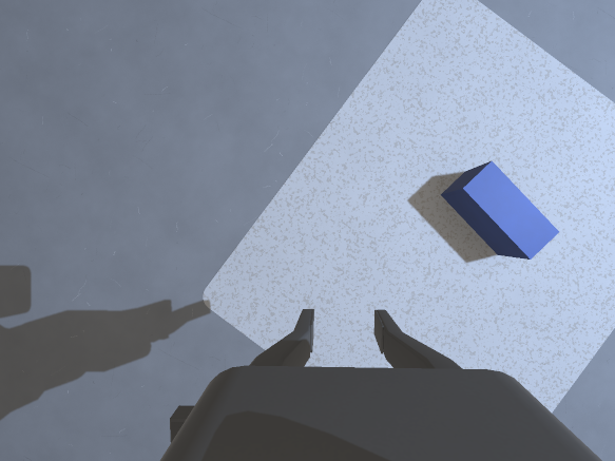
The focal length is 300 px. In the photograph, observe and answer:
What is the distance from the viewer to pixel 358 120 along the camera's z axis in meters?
0.318

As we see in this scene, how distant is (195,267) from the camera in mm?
325

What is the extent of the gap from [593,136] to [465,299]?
0.725ft

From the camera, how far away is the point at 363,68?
0.319 metres

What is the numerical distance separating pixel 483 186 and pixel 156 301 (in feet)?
1.127

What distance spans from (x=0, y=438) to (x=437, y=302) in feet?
1.584

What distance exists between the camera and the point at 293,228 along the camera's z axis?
32.1 centimetres

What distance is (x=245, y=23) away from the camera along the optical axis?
0.323 metres

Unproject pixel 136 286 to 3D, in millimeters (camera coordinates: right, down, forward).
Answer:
(-181, 60, 327)

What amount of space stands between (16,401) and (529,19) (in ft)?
2.227

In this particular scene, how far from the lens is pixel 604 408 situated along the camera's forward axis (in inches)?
12.17

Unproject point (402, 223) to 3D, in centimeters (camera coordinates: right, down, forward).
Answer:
(10.1, -0.7, 31.6)

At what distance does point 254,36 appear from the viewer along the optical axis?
0.323 metres

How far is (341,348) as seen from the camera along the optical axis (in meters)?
0.319
